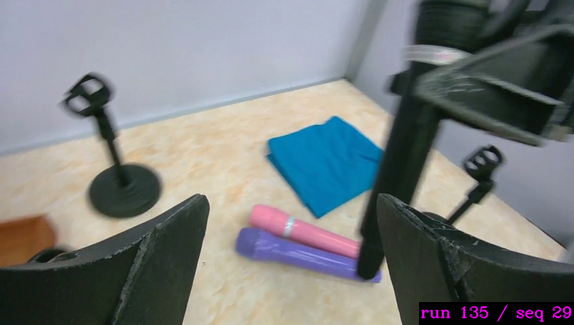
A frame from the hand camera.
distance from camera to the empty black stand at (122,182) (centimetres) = 48.4
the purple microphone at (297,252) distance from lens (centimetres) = 45.1
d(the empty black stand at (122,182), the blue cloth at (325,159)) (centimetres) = 38.6
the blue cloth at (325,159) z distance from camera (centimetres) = 63.6
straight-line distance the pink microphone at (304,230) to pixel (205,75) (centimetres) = 43.6
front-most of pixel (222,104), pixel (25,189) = pixel (25,189)
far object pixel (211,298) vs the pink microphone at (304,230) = pink microphone at (304,230)
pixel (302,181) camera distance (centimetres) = 58.1
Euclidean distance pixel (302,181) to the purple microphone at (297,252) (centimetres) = 16.4
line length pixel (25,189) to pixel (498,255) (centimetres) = 62.7
